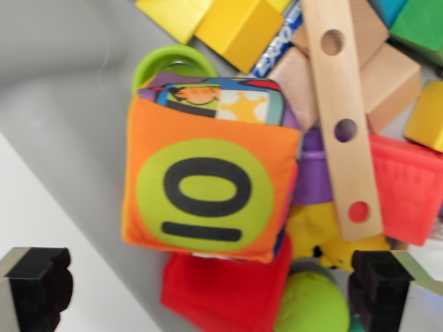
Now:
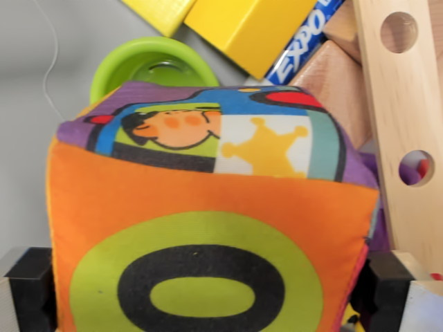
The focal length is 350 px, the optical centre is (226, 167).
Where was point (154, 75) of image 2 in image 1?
[172, 71]
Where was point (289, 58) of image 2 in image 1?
[267, 59]
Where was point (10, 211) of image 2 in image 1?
[81, 158]
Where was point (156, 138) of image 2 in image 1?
[186, 98]
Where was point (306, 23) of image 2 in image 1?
[278, 35]
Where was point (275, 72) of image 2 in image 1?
[257, 69]
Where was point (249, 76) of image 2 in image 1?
[239, 71]
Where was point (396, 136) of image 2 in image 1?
[332, 109]
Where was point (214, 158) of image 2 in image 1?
[215, 110]
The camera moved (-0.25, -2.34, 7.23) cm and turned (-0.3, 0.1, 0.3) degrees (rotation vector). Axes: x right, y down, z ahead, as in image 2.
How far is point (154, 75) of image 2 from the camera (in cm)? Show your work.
Match in image 1: (172, 71)
Lens distortion: small
With the camera's turn undone = (172, 71) rotated by (0.3, -0.1, -0.3) degrees = (171, 69)
Parallax in x = 171 − 154 = 17 px
Pixels from centre = 171 − 226 = -55 px
Depth = (focal length × move right − pixels from centre × move ahead) ÷ parallax = (350 × (-0.25) − (-55) × 7.23) ÷ 17 = (-87.5 − (-397.65)) ÷ 17 = 310.15 ÷ 17 = 18.2 cm
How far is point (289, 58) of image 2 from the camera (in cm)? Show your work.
Match in image 1: (267, 59)
Lens distortion: small
With the camera's turn undone = (267, 59) rotated by (0.3, -0.1, -0.3) degrees = (266, 57)
Parallax in x = 266 − 289 = -23 px
Pixels from centre = 266 − 226 = 40 px
Depth = (focal length × move right − pixels from centre × move ahead) ÷ parallax = (350 × (-0.25) − 40 × 7.23) ÷ (-23) = (-87.5 − 289.2) ÷ (-23) = -376.7 ÷ (-23) = 16.4 cm
